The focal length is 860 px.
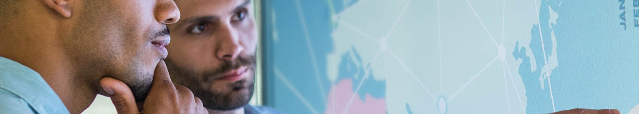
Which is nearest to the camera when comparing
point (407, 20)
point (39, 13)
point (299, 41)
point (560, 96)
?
point (39, 13)

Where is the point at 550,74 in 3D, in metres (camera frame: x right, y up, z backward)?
(0.30, -0.02, -1.10)

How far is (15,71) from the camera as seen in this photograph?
0.83 metres

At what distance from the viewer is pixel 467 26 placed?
127 centimetres

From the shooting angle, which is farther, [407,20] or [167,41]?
[407,20]

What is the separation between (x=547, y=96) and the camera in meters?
1.11

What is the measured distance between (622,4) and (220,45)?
0.75m

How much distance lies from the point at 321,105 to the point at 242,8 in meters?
0.30

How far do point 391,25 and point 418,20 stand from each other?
9 centimetres

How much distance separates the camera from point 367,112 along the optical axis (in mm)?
1558

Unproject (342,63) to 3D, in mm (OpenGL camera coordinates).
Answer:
(44, -12, -1651)

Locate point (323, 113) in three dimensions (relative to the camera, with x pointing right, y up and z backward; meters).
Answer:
(0.01, -0.11, -1.74)

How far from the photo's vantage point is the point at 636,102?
0.98 m

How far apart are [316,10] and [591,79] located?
2.60 ft

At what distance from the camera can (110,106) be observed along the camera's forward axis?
2.52m

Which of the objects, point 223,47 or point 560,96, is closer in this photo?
point 560,96

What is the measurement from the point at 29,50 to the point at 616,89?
655mm

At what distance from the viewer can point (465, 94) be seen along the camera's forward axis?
50.6 inches

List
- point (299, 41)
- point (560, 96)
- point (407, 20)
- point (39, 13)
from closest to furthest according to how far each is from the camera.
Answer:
point (39, 13) → point (560, 96) → point (407, 20) → point (299, 41)

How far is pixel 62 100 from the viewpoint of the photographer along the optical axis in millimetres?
903

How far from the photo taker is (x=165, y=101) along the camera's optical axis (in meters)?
1.00

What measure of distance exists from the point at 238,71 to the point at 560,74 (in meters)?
0.62
